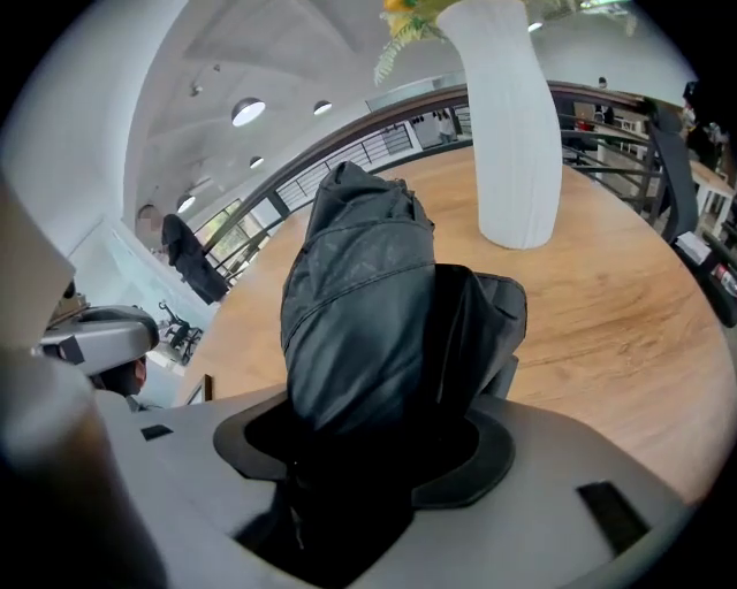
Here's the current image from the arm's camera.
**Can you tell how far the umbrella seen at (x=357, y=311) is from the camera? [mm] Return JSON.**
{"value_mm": 88}

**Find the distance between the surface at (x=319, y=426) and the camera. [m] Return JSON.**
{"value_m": 0.085}

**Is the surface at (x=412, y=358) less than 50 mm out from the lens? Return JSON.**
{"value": false}

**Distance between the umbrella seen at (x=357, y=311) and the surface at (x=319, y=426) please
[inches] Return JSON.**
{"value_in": 2.9}

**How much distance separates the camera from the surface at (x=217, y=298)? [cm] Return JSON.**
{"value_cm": 128.5}

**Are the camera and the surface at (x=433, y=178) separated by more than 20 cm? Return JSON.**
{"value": true}

